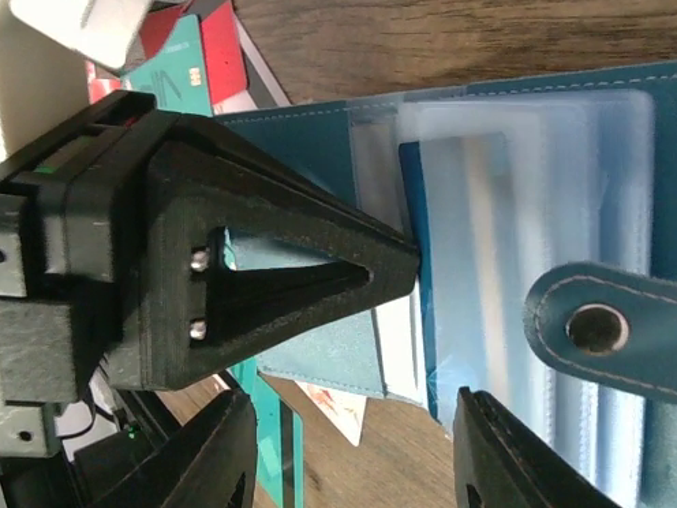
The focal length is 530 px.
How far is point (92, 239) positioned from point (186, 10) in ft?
0.603

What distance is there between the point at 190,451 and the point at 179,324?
71mm

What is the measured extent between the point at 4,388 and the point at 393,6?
0.135 meters

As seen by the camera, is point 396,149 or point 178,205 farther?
point 396,149

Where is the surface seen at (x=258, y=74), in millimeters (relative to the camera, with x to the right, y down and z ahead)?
(-32, -73, 213)

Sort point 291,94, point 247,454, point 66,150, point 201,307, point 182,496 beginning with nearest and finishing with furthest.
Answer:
point 182,496 → point 247,454 → point 66,150 → point 201,307 → point 291,94

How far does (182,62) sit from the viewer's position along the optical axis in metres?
0.262

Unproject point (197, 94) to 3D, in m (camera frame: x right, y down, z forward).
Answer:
(-0.069, -0.078, 0.259)

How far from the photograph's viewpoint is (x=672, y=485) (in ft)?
0.382

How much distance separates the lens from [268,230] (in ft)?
0.440

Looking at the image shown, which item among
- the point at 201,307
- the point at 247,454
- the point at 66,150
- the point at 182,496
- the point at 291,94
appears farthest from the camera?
the point at 291,94

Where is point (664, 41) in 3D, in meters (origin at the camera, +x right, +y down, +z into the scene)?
(0.062, -0.041, 0.098)

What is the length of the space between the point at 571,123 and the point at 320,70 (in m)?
0.101

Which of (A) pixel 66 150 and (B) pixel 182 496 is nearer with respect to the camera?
(B) pixel 182 496

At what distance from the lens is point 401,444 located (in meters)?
0.203

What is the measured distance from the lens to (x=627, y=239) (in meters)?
0.105

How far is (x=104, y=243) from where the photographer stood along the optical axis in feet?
0.341

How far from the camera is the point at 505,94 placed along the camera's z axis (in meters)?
0.120

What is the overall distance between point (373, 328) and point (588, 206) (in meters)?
0.087

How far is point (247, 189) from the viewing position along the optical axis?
130mm

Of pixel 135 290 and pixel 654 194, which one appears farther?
pixel 135 290

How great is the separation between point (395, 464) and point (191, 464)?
15.8cm

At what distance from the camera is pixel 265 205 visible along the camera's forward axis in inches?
5.14
